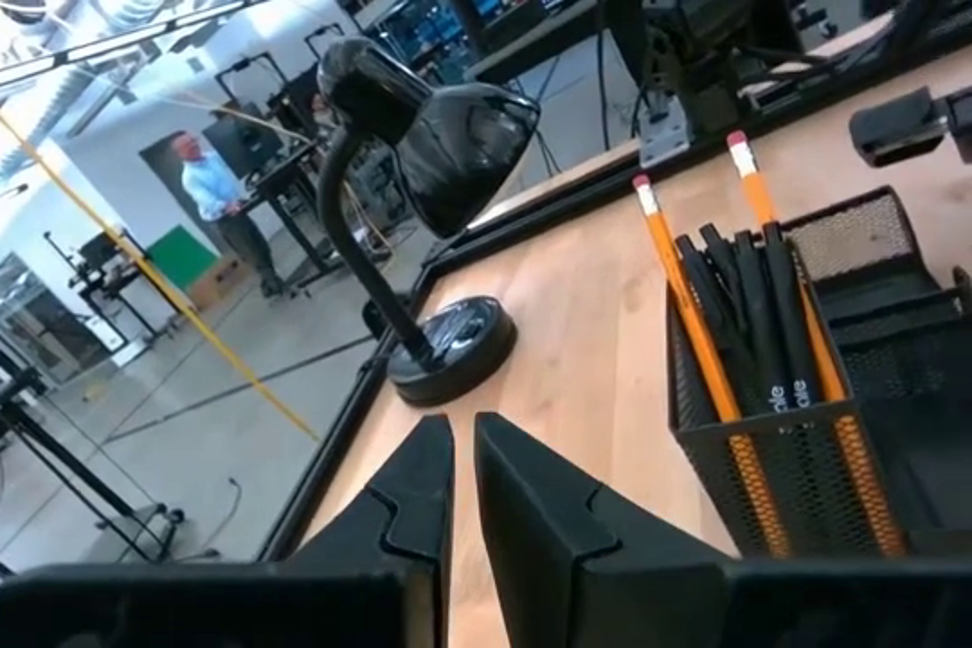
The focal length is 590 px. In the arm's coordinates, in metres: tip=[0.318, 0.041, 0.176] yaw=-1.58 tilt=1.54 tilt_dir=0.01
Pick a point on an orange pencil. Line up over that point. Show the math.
Orange pencil: at (715, 378)
Spot straight below the gripper: below the image
Gap right in the image ≈ 0.072 m
Gap up in the image ≈ 0.110 m
Image right, in the arm's axes = (cos(yaw), sin(yaw)) = (cos(-1.58), sin(-1.58)) = (-0.009, -1.000)
Image up, in the arm's axes = (-sin(yaw), cos(yaw)) = (1.000, -0.009)
Move = gap right × image right + gap up × image up = 0.072 × (-0.009, -1.000) + 0.110 × (1.000, -0.009) = (0.109, -0.073) m
Goal = tip + move = (0.318, 0.041) + (0.109, -0.073) = (0.427, -0.032) m
Length of the move = √(0.109² + (-0.073)²) = 0.131 m
Already lined up (within 0.02 m)? 0.131 ≥ 0.02, so no
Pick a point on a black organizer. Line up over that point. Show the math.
Black organizer: at (899, 326)
Spot straight below the gripper: below the image
Gap right in the image ≈ 0.161 m
Gap up in the image ≈ 0.145 m
Image right, in the arm's axes = (cos(yaw), sin(yaw)) = (cos(-1.58), sin(-1.58)) = (-0.009, -1.000)
Image up, in the arm's axes = (-sin(yaw), cos(yaw)) = (1.000, -0.009)
Move = gap right × image right + gap up × image up = 0.161 × (-0.009, -1.000) + 0.145 × (1.000, -0.009) = (0.144, -0.162) m
Goal = tip + move = (0.318, 0.041) + (0.144, -0.162) = (0.462, -0.121) m
Length of the move = √(0.144² + (-0.162)²) = 0.217 m
Already lined up (within 0.02 m)? 0.217 ≥ 0.02, so no
